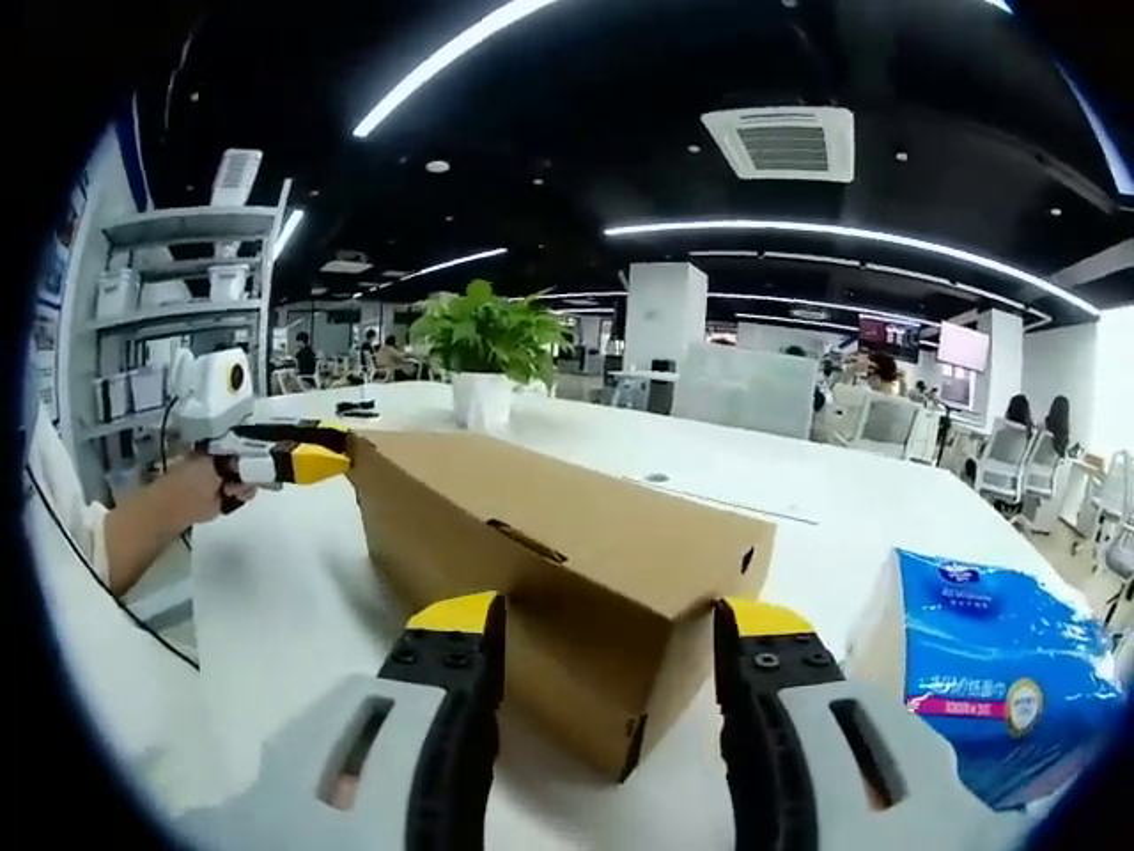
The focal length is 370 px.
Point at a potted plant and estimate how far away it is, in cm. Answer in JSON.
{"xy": [493, 341], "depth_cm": 74.9}
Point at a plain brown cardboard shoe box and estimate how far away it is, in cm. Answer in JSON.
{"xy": [612, 568], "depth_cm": 11.0}
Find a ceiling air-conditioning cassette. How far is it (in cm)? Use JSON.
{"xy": [769, 142], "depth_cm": 170.1}
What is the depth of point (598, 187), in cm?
302.9
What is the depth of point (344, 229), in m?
3.375
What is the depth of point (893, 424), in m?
1.816
